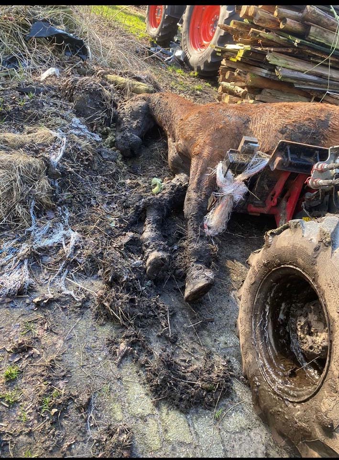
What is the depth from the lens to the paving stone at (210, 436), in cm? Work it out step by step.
Edge pixels: (201, 410), (214, 457)
True size across the line of sight ≈ 33.0 cm
Size in pixels = √((214 − 201)² + (457 − 410)²) = 49 px
Focal length ≈ 330 px
Depth = focal length × true size / size in pixels = 330 × 33.0 / 49 = 222.2 cm
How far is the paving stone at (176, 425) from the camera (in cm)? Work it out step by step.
Edge pixels: (165, 406), (173, 443)
True size across the line of sight ≈ 25.6 cm
Size in pixels = √((173 − 165)² + (443 − 406)²) = 38 px
Depth = focal length × true size / size in pixels = 330 × 25.6 / 38 = 222.3 cm
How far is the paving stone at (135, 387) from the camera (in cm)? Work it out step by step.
Edge pixels: (123, 365), (148, 415)
True size across the line of sight ≈ 39.3 cm
Size in pixels = √((148 − 123)² + (415 − 365)²) = 56 px
Depth = focal length × true size / size in pixels = 330 × 39.3 / 56 = 231.6 cm
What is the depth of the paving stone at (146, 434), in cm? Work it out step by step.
Edge pixels: (148, 416), (148, 457)
True size across the line of sight ≈ 26.3 cm
Size in pixels = 457 − 416 = 41 px
Depth = focal length × true size / size in pixels = 330 × 26.3 / 41 = 211.7 cm
